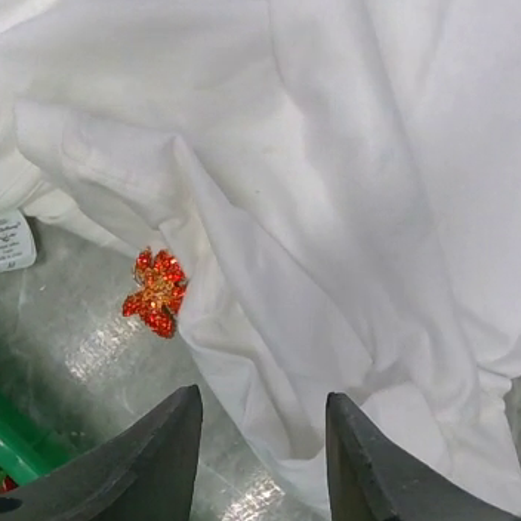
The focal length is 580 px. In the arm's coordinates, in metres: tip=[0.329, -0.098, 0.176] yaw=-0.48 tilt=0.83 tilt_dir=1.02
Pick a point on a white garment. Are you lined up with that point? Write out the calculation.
White garment: pixel (394, 175)
Where the gripper would land if lowered vertically: (254, 353)
Gap right in the image ≈ 0.067 m
Gap up in the image ≈ 0.089 m
Image right, in the arm's axes = (cos(yaw), sin(yaw)) = (cos(-0.48), sin(-0.48)) = (0.887, -0.462)
Image up, in the arm's axes = (-sin(yaw), cos(yaw)) = (0.462, 0.887)
Move = gap right × image right + gap up × image up = 0.067 × (0.887, -0.462) + 0.089 × (0.462, 0.887) = (0.101, 0.048) m
Target = tip + move = (0.329, -0.098) + (0.101, 0.048) = (0.430, -0.050) m
Distance to move = √(0.101² + 0.048²) = 0.112 m
Lined up (within 0.02 m)? 0.112 ≥ 0.02, so no
